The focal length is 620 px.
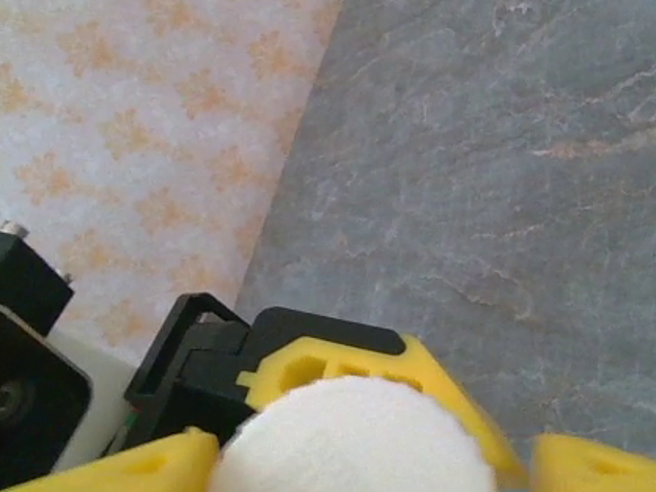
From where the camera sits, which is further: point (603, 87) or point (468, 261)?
point (468, 261)

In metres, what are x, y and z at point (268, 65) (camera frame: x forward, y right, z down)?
(0.737, -0.070, -0.216)

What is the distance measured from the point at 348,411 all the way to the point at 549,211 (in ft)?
0.989

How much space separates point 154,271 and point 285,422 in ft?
2.256

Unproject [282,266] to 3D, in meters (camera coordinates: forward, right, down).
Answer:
(0.636, -0.045, 0.021)

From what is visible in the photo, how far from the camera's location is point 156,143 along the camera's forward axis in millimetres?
709

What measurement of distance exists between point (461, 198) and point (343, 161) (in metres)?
0.180

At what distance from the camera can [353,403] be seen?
89mm

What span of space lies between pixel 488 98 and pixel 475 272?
127 millimetres

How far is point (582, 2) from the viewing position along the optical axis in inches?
14.62

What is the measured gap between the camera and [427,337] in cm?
42.4

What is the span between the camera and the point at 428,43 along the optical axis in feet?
1.668

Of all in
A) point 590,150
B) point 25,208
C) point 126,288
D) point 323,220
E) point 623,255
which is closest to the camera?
point 623,255

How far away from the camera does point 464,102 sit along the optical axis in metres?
0.448

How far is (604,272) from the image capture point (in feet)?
1.037

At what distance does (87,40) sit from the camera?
0.650 m

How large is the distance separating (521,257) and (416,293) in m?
0.099

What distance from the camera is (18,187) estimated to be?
661 millimetres

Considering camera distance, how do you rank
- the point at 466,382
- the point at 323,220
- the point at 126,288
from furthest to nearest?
the point at 126,288
the point at 323,220
the point at 466,382

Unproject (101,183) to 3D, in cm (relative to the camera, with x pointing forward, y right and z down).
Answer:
(69.5, -24.8, -7.0)

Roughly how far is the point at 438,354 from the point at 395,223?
12.0cm

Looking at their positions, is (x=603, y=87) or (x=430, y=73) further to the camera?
(x=430, y=73)

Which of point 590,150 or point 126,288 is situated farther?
point 126,288
